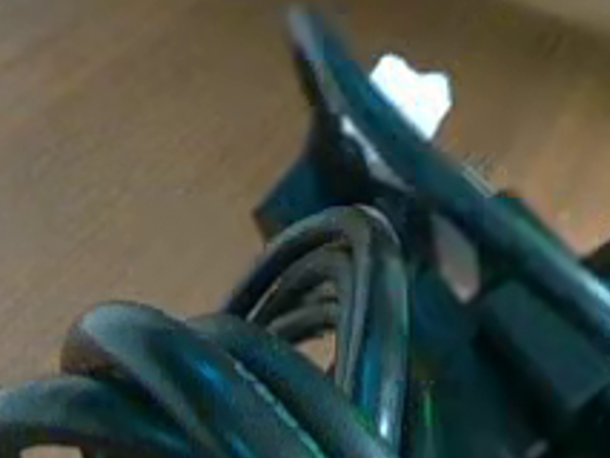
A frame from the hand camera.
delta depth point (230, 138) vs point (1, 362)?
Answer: 0.148 m
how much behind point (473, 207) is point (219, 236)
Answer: 0.394 m
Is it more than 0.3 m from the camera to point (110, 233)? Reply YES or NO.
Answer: YES
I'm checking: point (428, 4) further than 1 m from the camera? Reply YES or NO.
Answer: NO
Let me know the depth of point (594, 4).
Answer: 0.803 m
